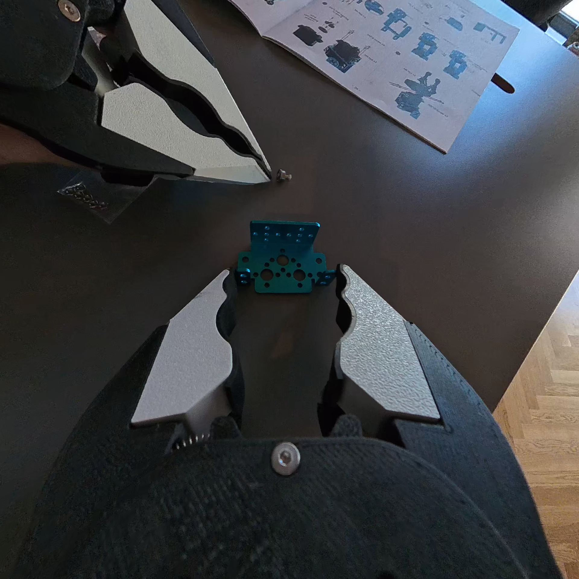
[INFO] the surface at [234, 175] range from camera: 15 cm
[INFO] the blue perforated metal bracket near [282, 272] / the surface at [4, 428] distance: 16 cm
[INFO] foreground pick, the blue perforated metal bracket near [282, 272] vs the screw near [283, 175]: the blue perforated metal bracket
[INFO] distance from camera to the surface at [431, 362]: 8 cm
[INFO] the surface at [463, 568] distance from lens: 4 cm
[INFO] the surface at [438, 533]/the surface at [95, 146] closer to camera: the surface at [438, 533]
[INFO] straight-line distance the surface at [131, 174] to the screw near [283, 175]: 10 cm
